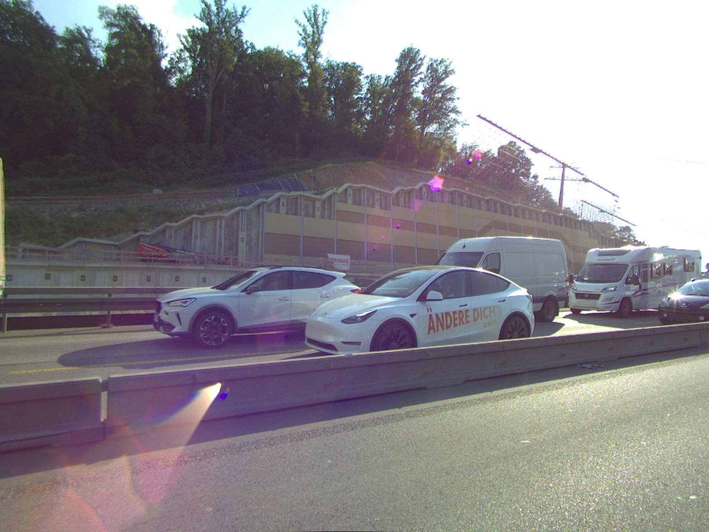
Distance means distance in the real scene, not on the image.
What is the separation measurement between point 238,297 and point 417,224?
197 ft

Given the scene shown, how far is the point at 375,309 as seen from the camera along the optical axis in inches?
271

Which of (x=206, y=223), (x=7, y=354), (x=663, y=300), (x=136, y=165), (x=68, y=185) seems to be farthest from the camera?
(x=136, y=165)

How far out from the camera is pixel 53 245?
130ft

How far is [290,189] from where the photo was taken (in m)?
65.8

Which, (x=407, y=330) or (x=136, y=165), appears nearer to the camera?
(x=407, y=330)

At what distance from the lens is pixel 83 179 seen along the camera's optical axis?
61.0 meters

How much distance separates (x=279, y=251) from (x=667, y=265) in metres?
39.7

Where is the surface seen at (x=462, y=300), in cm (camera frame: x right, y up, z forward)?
(189, -57, 765)

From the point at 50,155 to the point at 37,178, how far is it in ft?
22.3

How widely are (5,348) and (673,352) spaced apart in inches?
487

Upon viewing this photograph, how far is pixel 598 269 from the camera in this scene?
18537mm

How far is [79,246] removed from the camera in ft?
135

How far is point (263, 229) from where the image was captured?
5076 cm

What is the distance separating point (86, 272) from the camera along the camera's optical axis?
37.8m

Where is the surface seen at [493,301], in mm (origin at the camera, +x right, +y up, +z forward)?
(2548, -621, 8046)

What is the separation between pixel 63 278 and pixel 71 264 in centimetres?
132

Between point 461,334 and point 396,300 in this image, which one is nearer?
point 396,300

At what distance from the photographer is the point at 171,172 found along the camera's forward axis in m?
68.7

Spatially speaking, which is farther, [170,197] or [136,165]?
[136,165]

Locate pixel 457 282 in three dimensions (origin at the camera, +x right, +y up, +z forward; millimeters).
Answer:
(1883, -297, 8034)

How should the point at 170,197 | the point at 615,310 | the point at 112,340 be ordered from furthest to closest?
the point at 170,197
the point at 615,310
the point at 112,340

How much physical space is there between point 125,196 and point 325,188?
94.9ft
